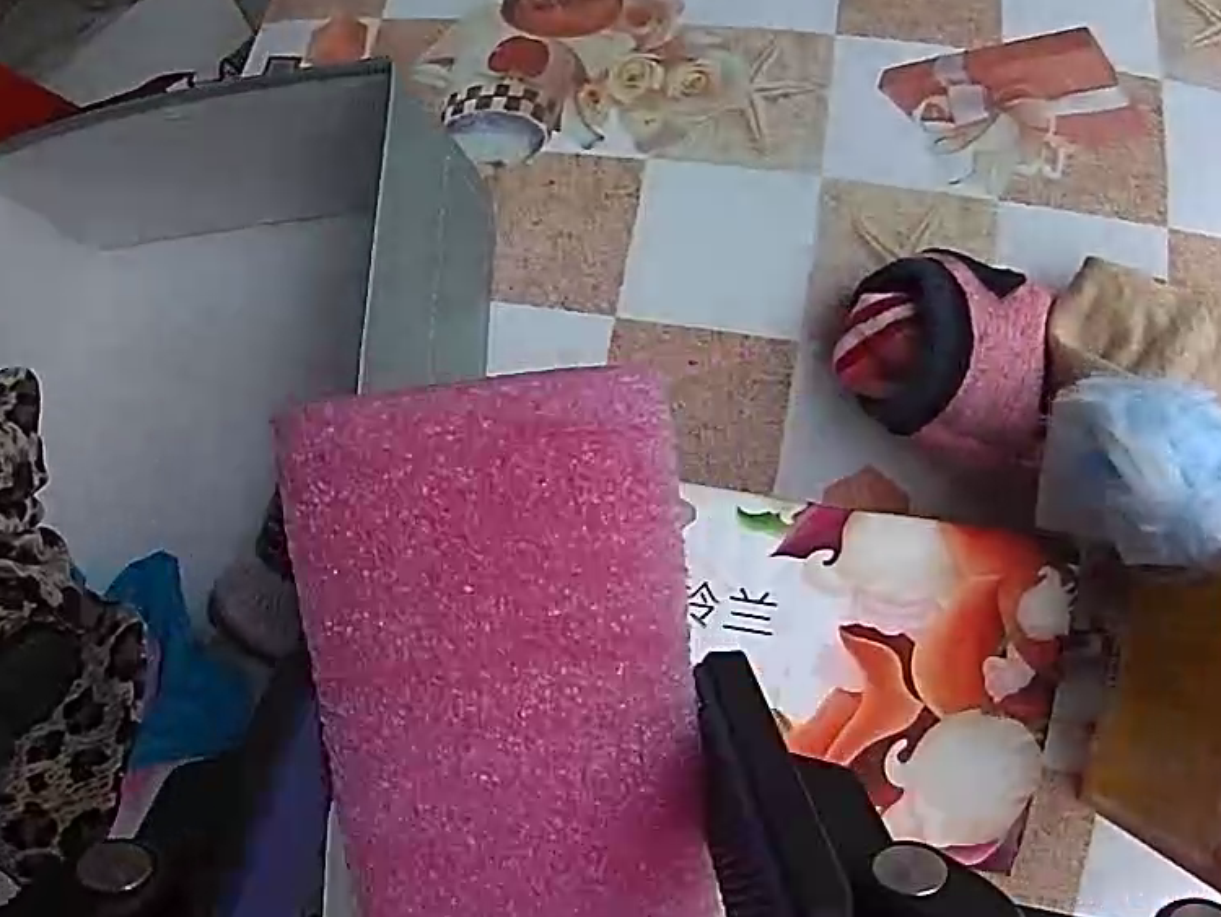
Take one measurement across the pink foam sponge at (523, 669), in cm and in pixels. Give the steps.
Physical size ≈ 4.1 cm
Endpoints: (317, 693), (688, 651)
Size in the image = sqrt((688 - 317)^2 + (693 - 651)^2) = 373 px
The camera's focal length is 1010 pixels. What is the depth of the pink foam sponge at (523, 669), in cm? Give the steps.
Distance from the camera = focal length * physical size / size in the image = 1010 * 4.1 / 373 = 11.1 cm
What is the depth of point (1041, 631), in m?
0.233
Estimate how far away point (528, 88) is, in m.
0.392
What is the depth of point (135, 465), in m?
0.406
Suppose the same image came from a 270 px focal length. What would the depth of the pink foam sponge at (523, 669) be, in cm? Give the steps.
Distance from the camera = focal length * physical size / size in the image = 270 * 4.1 / 373 = 3.0 cm
